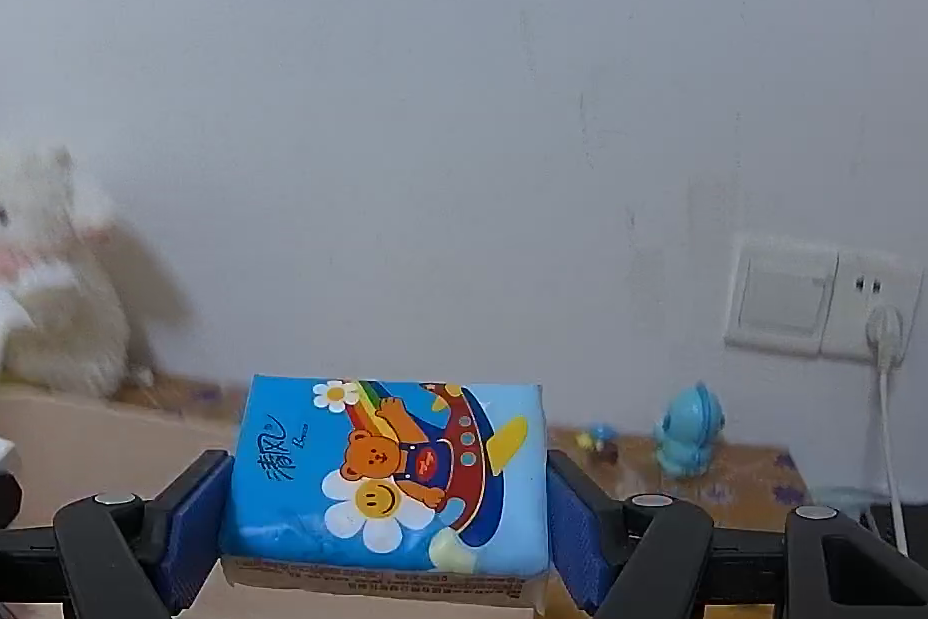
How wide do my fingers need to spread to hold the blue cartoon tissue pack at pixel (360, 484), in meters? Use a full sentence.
The physical width of the blue cartoon tissue pack at pixel (360, 484) comes out to 0.052 meters.
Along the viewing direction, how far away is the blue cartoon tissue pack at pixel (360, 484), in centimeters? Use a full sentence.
The blue cartoon tissue pack at pixel (360, 484) appears at a camera distance of 12.1 centimeters.
